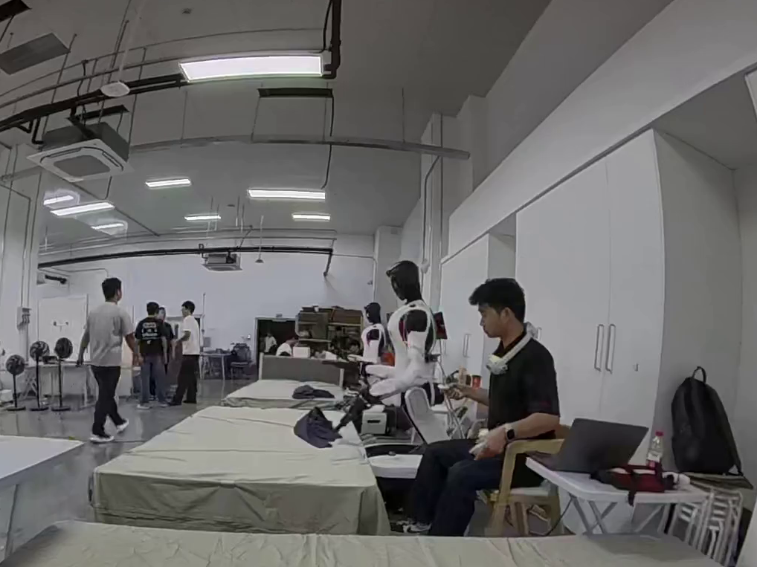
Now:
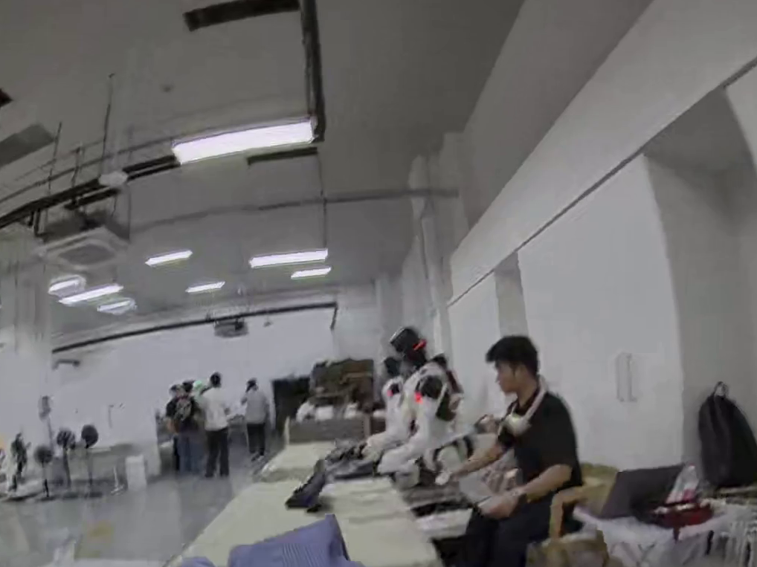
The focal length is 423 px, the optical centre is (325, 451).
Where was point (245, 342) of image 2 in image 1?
[234, 277]
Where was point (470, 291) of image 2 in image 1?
[465, 249]
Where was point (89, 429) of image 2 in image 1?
[63, 342]
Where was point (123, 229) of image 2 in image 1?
[122, 146]
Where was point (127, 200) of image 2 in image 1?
[131, 117]
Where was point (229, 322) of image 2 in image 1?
[220, 255]
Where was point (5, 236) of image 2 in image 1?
[4, 143]
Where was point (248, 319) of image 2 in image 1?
[241, 253]
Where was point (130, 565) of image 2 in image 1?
[52, 441]
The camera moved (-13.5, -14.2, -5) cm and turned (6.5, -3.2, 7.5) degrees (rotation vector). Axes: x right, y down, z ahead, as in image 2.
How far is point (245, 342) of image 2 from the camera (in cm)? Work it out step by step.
Same point in image 1: (234, 277)
Lens distortion: too large to triangulate
Depth ≈ 771.0 cm
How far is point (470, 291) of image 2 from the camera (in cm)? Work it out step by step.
Same point in image 1: (465, 249)
Lens distortion: too large to triangulate
Depth ≈ 471.6 cm
